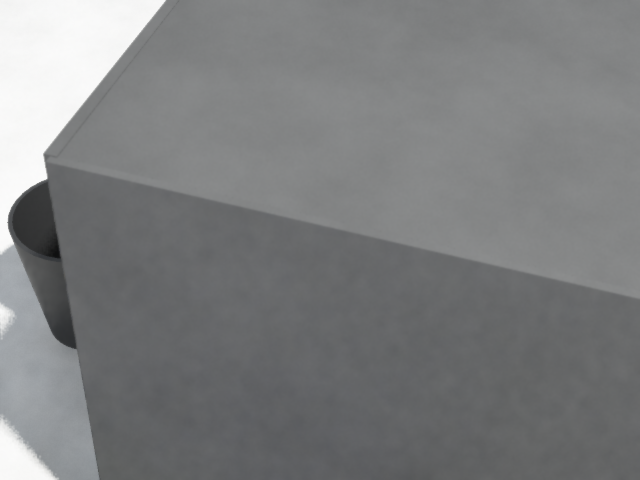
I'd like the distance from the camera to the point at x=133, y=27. 37.1 inches from the camera.
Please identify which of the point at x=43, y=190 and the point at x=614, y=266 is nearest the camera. That's the point at x=614, y=266.
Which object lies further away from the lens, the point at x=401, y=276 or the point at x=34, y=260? the point at x=34, y=260
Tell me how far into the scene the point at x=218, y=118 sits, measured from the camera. The camera is 14.5 inches from the point at x=218, y=118.
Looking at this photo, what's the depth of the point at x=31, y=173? Roughly 30.1 inches from the viewpoint.
